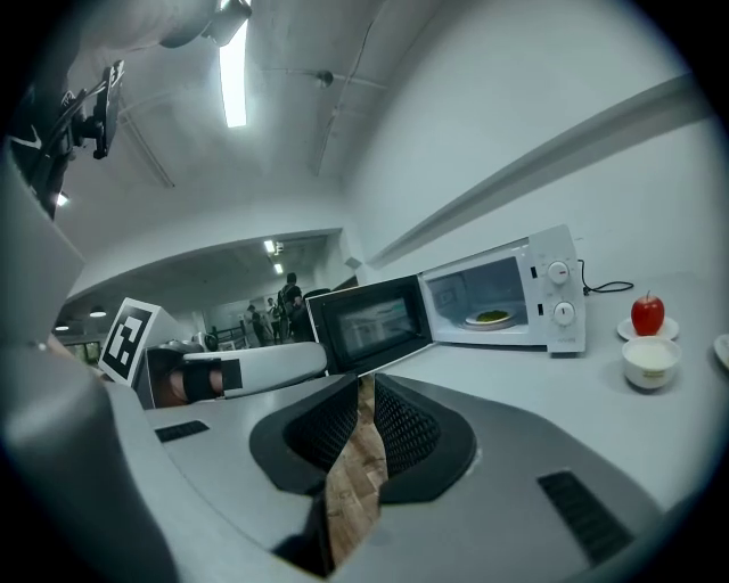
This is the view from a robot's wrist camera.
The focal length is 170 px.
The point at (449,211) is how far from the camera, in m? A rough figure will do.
Roughly 1.24 m
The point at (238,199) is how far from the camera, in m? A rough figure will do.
Roughly 1.96 m
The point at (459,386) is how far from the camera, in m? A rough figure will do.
Roughly 0.29 m
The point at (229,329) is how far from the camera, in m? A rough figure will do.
Roughly 3.41 m
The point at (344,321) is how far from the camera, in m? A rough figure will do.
Roughly 0.46 m
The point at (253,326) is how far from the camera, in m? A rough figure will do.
Roughly 3.64 m
